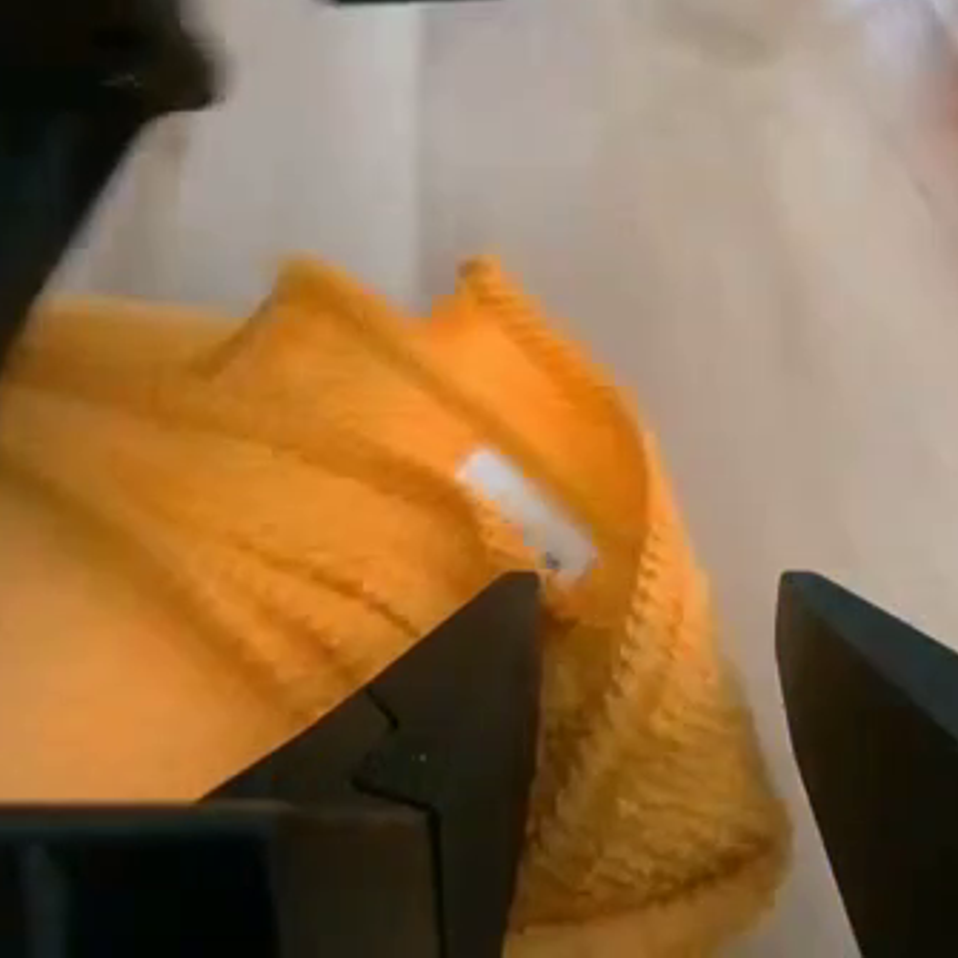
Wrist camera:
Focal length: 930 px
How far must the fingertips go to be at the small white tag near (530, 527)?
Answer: The small white tag near (530, 527) is 22 mm away.
